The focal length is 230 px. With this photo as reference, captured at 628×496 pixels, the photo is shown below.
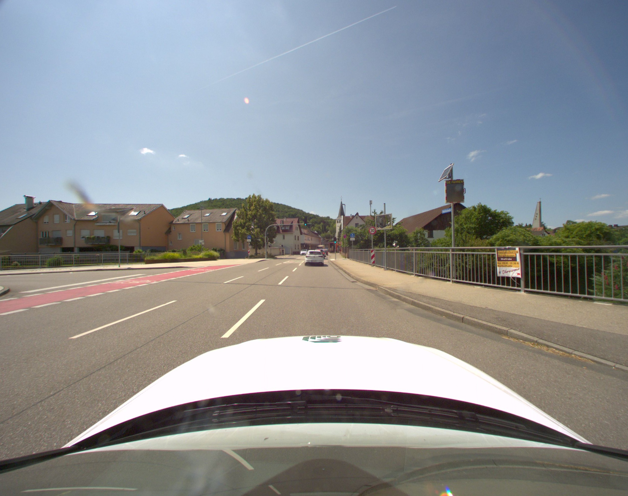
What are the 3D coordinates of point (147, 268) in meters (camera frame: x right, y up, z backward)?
(-13.37, -1.70, -18.40)

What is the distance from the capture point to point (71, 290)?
9111 mm

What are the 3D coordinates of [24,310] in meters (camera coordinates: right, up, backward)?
(-7.66, -1.64, -6.13)

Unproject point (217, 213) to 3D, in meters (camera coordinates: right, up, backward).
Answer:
(-19.43, 6.41, -45.49)

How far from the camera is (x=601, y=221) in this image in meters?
35.1

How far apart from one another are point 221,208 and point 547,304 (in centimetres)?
4919

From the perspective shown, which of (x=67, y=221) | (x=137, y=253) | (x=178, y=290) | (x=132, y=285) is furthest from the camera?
(x=67, y=221)

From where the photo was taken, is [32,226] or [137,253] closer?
[137,253]

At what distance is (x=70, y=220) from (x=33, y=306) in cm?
4659

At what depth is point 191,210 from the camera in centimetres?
4819

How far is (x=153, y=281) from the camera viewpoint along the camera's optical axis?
11.3 m

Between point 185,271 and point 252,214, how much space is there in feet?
76.8

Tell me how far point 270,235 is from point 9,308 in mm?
35380

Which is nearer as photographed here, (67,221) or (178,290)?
(178,290)

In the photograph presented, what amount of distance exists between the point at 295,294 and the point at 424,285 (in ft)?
14.8

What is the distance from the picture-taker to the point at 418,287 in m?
7.84

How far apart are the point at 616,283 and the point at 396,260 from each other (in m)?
7.62

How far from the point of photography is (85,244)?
128 feet

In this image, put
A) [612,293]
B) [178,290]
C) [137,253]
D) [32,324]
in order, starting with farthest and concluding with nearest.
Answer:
[137,253]
[178,290]
[612,293]
[32,324]

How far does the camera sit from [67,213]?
38.6m

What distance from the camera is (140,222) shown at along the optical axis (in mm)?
39533

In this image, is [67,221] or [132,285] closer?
[132,285]

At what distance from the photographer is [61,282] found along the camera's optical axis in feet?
37.4
